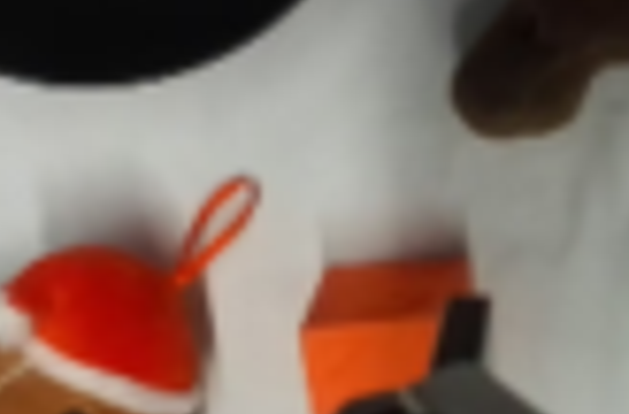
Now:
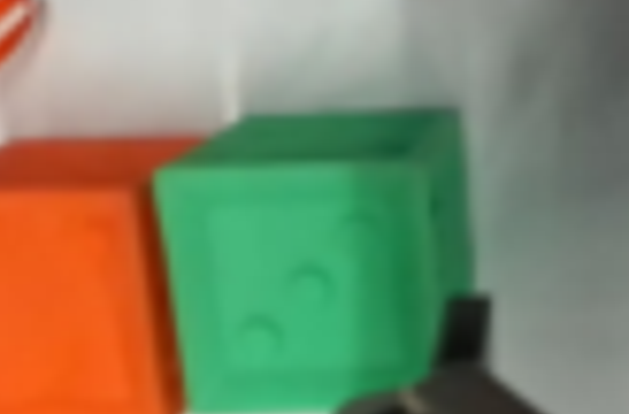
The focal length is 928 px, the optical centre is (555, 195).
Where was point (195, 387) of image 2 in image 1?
out of view
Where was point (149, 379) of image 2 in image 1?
out of view
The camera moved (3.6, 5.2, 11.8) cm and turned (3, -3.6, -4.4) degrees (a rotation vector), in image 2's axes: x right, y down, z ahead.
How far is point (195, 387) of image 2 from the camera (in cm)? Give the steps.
Same point in image 1: out of view, so can't triangulate
Depth ≈ 19.3 cm
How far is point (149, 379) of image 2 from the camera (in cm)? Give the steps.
Same point in image 1: out of view, so can't triangulate
Depth ≈ 19.1 cm
